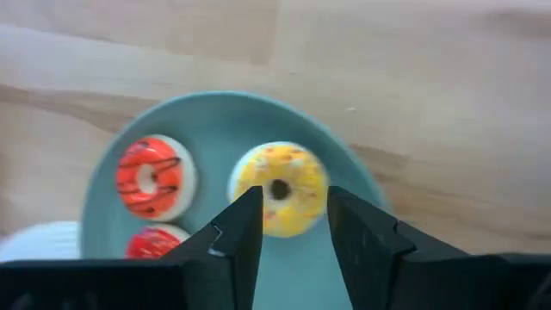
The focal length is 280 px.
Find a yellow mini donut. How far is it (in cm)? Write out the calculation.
Position in the image: (280, 167)
Opposite edges: (246, 154), (317, 219)
Size in pixels = sqrt((317 - 246)**2 + (219 - 154)**2) = 96 px
Actual size ~ 4.7 cm
Depth = focal length * actual size / size in pixels = 280 * 4.7 / 96 = 13.7 cm
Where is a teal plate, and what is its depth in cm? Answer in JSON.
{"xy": [220, 121], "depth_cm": 15.8}
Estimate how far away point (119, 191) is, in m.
0.159
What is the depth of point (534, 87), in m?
0.126
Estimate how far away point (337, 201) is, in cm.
9.3
